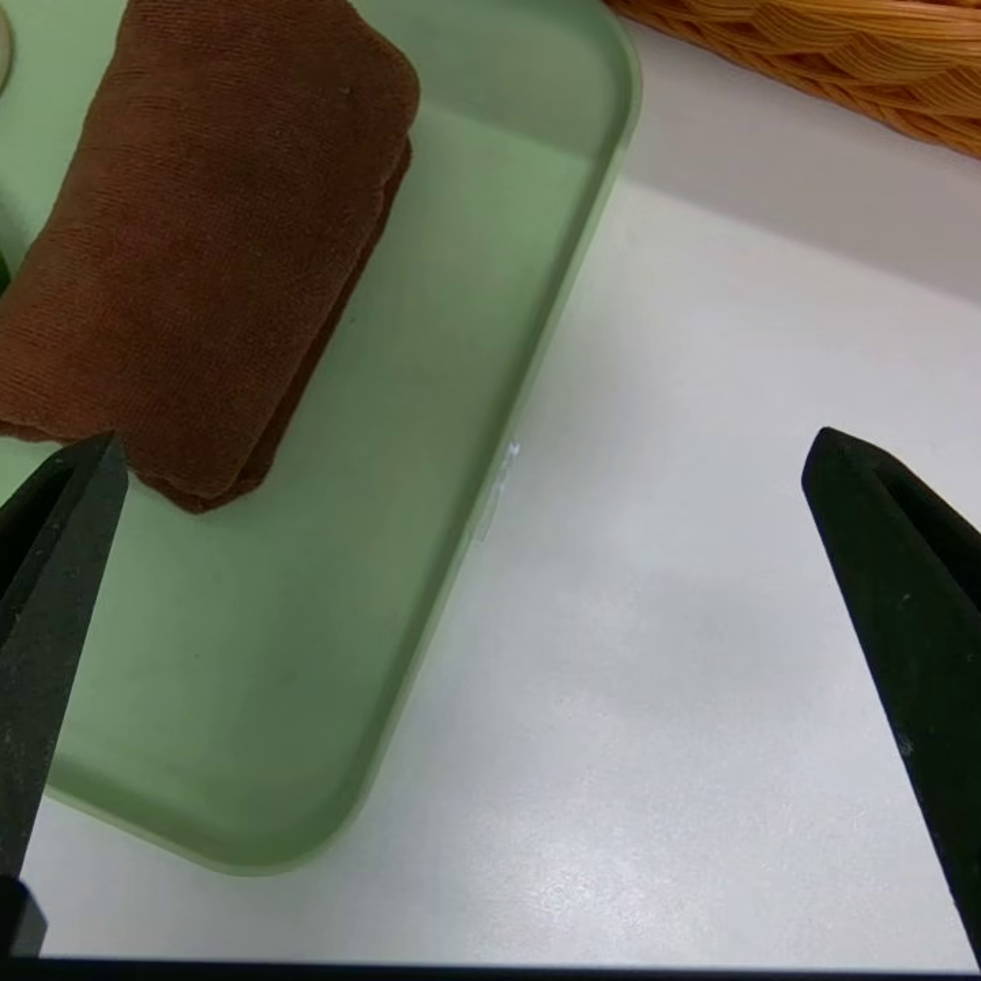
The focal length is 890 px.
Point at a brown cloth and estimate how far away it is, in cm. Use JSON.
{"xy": [151, 342], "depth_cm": 20.6}
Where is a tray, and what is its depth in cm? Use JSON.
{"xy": [266, 597], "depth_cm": 25.6}
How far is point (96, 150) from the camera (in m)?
0.22
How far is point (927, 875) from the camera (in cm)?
24.2
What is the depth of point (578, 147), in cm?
26.3
